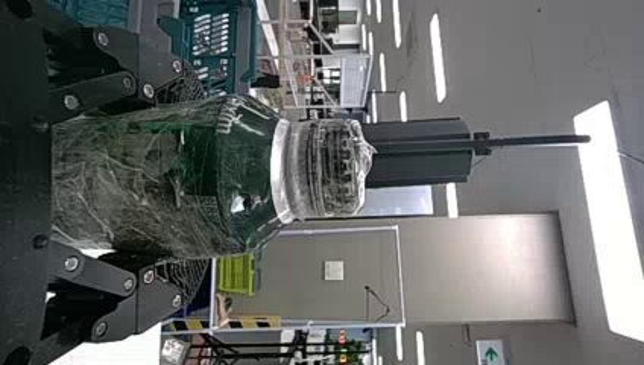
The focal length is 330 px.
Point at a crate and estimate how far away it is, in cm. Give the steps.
Pixel: (236, 277)
Edges: (219, 275), (254, 275)
Span in the image = 254 − 219 = 35 px
Actual span ≈ 20.8 cm
Depth = focal length × actual span / span in the image = 330 × 20.8 / 35 = 196.1 cm
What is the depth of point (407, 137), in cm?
159.4
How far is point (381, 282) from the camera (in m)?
2.177
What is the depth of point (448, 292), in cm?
213.5
